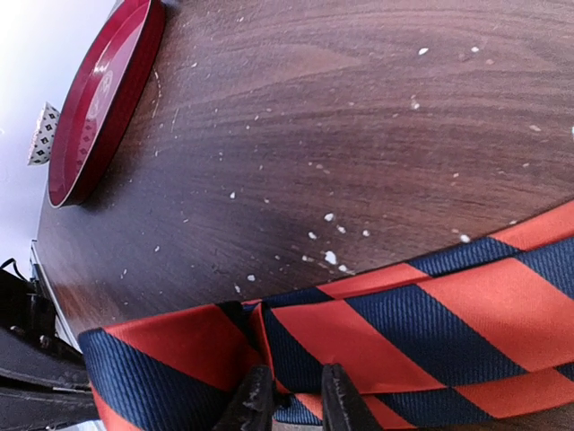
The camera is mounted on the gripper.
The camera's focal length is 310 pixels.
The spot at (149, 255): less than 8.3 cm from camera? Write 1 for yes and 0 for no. 0
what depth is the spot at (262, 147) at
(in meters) Looks like 0.14 m.
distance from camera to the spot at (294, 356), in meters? 0.10 m or so.
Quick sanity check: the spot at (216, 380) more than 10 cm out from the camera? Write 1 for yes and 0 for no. 0
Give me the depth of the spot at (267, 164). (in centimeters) Somewhere near 14 cm.
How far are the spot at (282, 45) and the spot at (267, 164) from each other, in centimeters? Looks like 7 cm.
